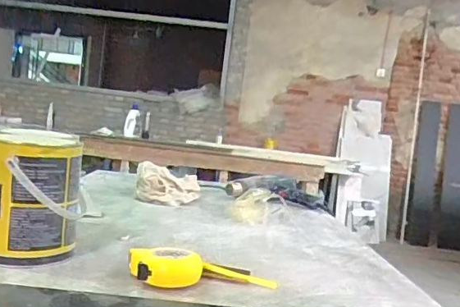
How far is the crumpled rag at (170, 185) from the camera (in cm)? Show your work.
Edges: (135, 179), (200, 190)
True span ≈ 17.3 cm
Span in the image = sqrt((200 - 135)^2 + (190 - 179)^2) = 66 px
Focal length ≈ 480 px
Distance from the camera = focal length * true span / span in the image = 480 * 17.3 / 66 = 125.8 cm
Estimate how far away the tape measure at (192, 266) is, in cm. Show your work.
Edges: (138, 279), (269, 279)
True span ≈ 18.2 cm
Span in the image = 269 - 138 = 131 px
Distance from the camera = focal length * true span / span in the image = 480 * 18.2 / 131 = 66.7 cm
